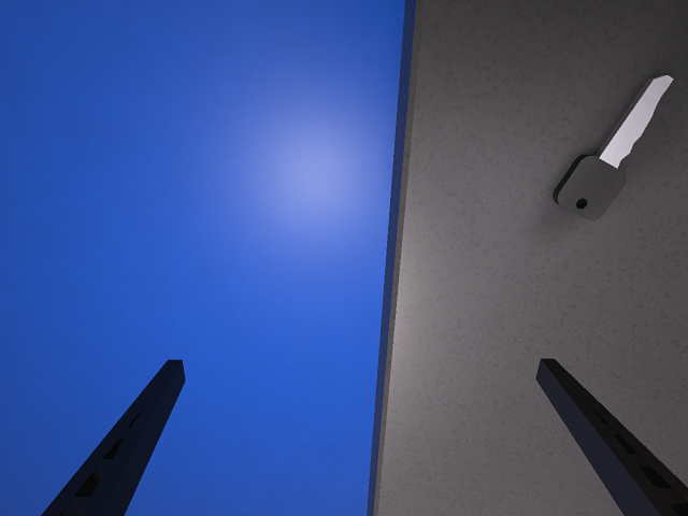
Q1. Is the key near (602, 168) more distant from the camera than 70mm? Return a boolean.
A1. True

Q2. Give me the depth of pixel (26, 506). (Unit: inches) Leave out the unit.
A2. 41.4

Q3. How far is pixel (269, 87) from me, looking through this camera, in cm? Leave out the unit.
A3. 70.4

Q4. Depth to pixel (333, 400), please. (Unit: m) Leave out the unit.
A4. 0.944

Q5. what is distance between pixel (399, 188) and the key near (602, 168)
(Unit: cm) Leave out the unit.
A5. 7.1

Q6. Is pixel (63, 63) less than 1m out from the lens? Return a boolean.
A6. True

